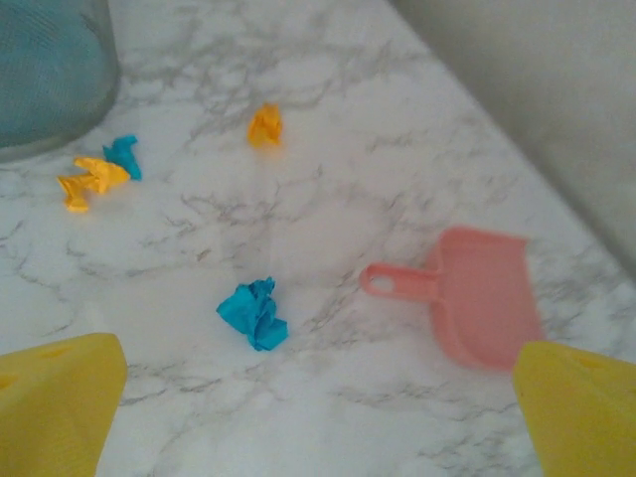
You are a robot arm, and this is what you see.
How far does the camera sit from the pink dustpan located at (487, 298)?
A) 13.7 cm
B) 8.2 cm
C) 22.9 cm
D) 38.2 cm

D

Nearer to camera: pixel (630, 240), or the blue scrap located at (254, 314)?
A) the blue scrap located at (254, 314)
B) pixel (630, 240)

A

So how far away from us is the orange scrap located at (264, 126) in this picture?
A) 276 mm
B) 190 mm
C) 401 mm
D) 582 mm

C

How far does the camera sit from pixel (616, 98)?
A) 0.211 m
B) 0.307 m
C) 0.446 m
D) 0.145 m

C

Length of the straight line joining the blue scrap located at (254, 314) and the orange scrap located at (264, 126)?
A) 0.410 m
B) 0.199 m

B

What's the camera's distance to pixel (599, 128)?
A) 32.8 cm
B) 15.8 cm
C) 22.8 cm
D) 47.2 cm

D

